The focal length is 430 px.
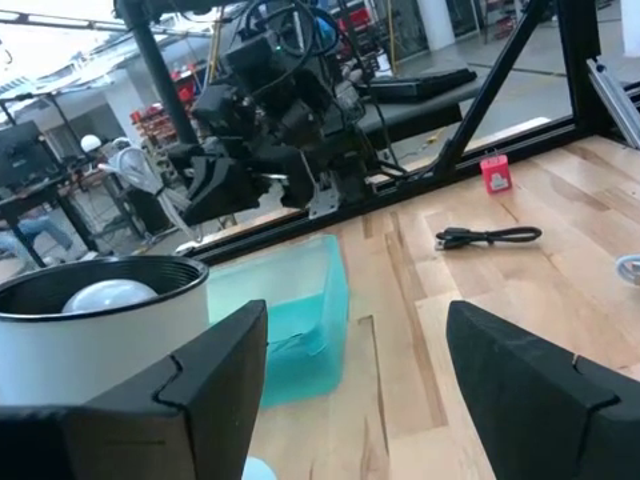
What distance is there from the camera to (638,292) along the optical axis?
0.40 meters

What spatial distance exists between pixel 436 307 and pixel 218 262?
441mm

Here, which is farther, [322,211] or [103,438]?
[322,211]

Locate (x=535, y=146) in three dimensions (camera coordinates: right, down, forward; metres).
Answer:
(0.345, -0.151, 0.689)

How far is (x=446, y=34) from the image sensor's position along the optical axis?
409.5cm

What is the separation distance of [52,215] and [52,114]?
3.099 feet

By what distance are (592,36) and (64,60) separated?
4278 mm

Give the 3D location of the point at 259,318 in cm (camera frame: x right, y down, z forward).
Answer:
(-1.3, 1.7, 9.4)

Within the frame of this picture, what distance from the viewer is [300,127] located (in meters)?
0.46

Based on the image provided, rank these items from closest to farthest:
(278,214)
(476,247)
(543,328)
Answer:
(543,328) → (476,247) → (278,214)

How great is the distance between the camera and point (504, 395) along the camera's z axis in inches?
3.11

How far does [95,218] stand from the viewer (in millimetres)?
3633

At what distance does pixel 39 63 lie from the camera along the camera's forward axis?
12.138ft

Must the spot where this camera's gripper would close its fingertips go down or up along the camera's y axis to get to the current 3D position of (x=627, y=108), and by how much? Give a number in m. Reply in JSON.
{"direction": "up", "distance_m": 0.194}

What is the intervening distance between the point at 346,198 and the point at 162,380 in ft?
2.18

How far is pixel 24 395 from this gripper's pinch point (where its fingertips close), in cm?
17.1

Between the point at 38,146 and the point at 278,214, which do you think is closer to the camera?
the point at 278,214

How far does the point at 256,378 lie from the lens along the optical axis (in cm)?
9.1

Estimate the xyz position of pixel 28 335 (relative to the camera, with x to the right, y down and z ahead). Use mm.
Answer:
(-135, 44, 197)

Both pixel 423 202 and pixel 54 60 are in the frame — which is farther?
pixel 54 60

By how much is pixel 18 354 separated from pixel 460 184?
67.7cm

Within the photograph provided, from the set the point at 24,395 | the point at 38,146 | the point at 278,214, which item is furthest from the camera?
the point at 38,146

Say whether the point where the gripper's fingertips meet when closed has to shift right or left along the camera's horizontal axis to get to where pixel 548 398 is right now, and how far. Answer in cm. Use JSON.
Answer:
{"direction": "right", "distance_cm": 2.5}

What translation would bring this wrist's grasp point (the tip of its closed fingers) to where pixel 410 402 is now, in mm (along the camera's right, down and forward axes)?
(68, 121, 264)

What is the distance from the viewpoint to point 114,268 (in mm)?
266

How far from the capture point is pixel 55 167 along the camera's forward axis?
11.250 ft

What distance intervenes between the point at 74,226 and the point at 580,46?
3834 mm
